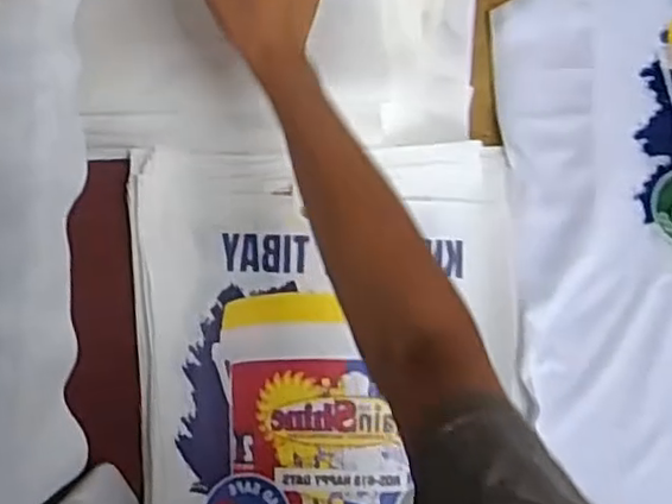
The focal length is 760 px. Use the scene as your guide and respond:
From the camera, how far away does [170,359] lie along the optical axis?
0.646m

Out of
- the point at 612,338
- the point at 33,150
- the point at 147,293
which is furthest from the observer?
the point at 612,338

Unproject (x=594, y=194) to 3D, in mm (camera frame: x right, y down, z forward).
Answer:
(236, -52, 717)

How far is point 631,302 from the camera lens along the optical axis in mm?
713

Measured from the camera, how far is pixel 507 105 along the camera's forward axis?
72.9cm

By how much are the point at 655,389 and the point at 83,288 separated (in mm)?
536

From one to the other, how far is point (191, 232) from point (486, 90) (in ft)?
0.998

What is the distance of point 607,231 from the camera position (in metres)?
0.715

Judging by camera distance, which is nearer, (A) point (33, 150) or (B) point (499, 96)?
(A) point (33, 150)

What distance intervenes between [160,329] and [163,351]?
1.9cm

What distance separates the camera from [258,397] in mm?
662

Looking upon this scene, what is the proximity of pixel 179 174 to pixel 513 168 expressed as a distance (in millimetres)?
303

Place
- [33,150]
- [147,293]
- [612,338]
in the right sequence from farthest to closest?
[612,338], [147,293], [33,150]

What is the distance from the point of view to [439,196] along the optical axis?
2.314 ft

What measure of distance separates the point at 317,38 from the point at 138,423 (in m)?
0.372

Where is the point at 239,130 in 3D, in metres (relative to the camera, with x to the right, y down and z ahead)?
(-0.087, -0.108, 0.678)

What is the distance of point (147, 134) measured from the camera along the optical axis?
0.655m

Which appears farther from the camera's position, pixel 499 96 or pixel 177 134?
pixel 499 96

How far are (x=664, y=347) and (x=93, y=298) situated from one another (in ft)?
1.724

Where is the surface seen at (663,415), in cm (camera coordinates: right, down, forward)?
(31.2, 15.7, 74.2)

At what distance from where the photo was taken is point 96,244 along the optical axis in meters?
0.636

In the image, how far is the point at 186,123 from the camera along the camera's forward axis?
667 mm
